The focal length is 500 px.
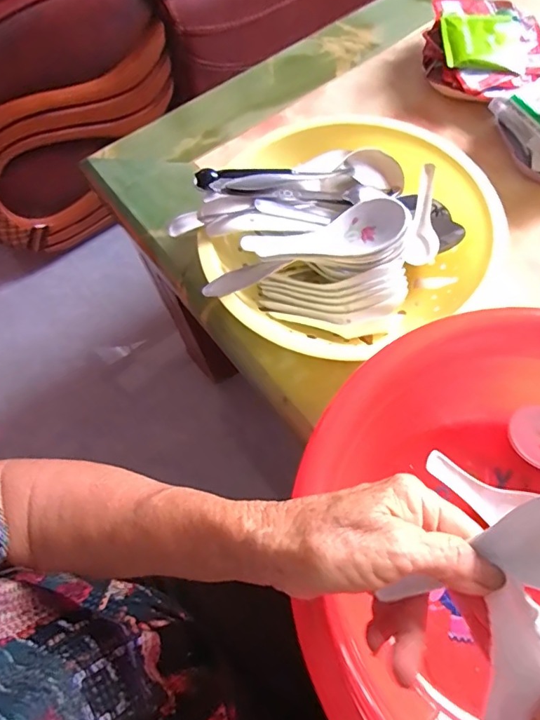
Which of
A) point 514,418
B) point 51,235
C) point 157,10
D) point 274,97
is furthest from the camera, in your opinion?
point 51,235

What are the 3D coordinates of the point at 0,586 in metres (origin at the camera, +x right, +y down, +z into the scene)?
(-0.148, 0.124, 0.285)

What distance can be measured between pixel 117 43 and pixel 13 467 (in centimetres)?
86.6

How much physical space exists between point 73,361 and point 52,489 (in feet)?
2.56

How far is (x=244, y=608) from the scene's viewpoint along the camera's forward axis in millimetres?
451

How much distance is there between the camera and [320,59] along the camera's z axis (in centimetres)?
60.5

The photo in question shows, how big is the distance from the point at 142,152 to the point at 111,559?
44.5cm

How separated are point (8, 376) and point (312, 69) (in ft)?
2.81

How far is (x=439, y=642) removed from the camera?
0.34m

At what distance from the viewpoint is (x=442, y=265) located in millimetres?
449

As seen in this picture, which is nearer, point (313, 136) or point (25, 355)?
point (313, 136)

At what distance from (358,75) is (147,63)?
1.585 feet

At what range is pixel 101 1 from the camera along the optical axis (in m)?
0.79

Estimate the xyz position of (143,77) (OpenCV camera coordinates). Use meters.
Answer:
(-0.232, -0.520, 0.896)

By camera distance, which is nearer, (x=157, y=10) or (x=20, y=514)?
(x=20, y=514)

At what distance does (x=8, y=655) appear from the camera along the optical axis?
10.48 inches

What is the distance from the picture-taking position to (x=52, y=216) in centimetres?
100.6

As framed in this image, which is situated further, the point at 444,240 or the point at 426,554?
the point at 444,240

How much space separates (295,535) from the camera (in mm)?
234

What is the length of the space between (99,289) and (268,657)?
863 millimetres

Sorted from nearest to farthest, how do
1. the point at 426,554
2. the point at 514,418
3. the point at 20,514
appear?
the point at 426,554
the point at 20,514
the point at 514,418

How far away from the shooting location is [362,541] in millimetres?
226

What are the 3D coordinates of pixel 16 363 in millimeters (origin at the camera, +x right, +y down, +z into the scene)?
(-533, 5, 1066)
